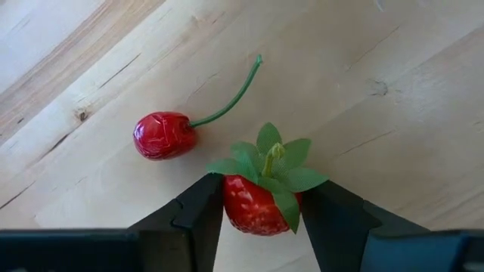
**Question:** Which way should the stemmed cherry at (164, 134) slide to get farther from the centre of the photo, left or right?
**Answer:** Left.

**Question:** Suppose a gust pushed the stemmed cherry at (164, 134) rightward in the camera's view. Would that bring it nearer to the red strawberry at (261, 198) side to side?
**Answer:** Yes.

**Question:** In top-left-origin pixel coordinates, would checking whether the y of the stemmed cherry at (164, 134) is below the y of the red strawberry at (261, 198) numerically return true?
**Answer:** Yes.

